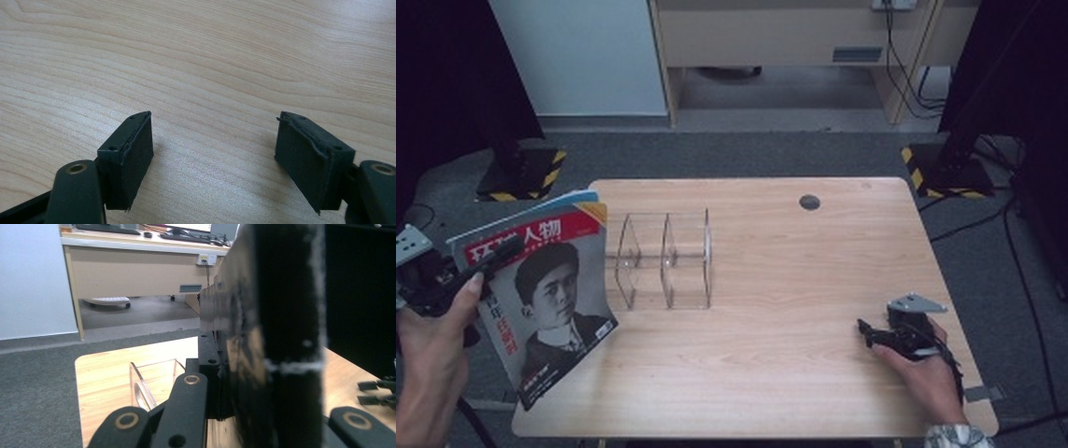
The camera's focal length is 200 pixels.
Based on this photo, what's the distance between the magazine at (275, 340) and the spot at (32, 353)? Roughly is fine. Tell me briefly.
Best guess: 1.7 meters.
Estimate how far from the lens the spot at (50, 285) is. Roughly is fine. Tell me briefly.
Maybe 1.3 meters.
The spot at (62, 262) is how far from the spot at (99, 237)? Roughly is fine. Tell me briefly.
Estimated: 0.3 meters.
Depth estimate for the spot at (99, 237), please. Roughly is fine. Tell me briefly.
I'd estimate 1.3 meters.
